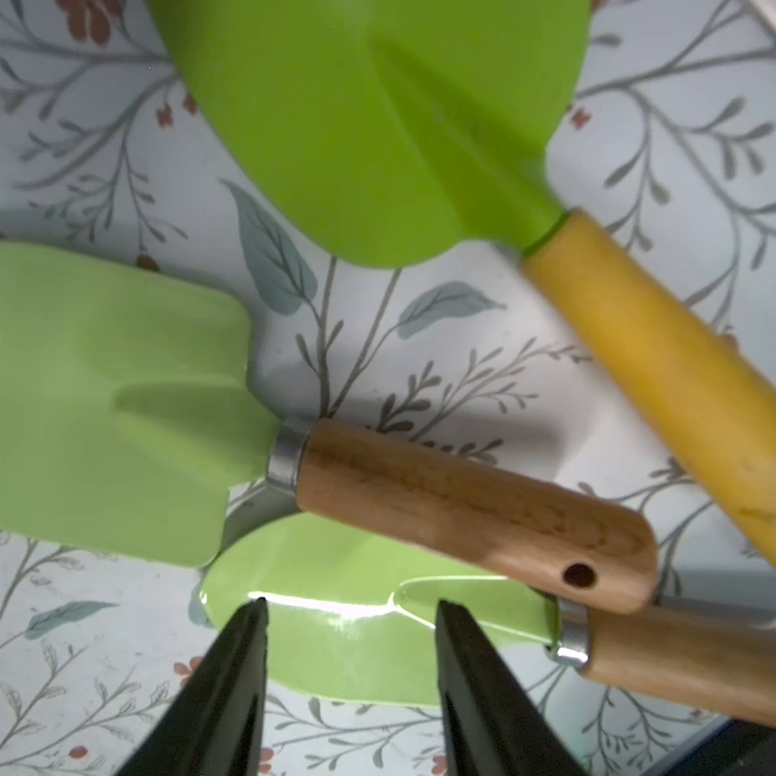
From the camera's spot, on which side of the yellow handle at <728, 409> should I tell someone to look for the wooden handle at <427, 488>, right or left?
1: left
2: right
1
After mirroring the image horizontally, which of the two has the smaller x coordinate, the yellow handle at <728, 409> or the wooden handle at <427, 488>?
1: the wooden handle
2: the yellow handle
2
